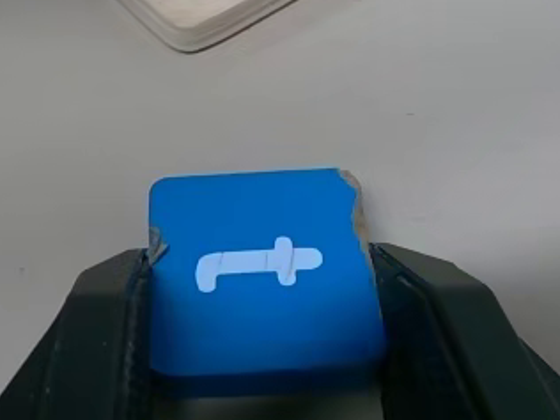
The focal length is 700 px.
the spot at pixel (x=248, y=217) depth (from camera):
9.6 cm
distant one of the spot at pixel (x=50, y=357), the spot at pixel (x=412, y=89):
the spot at pixel (x=412, y=89)
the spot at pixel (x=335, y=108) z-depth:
11.5 cm
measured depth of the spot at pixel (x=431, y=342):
7.6 cm
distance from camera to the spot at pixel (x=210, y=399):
9.6 cm
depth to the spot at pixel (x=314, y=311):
8.7 cm
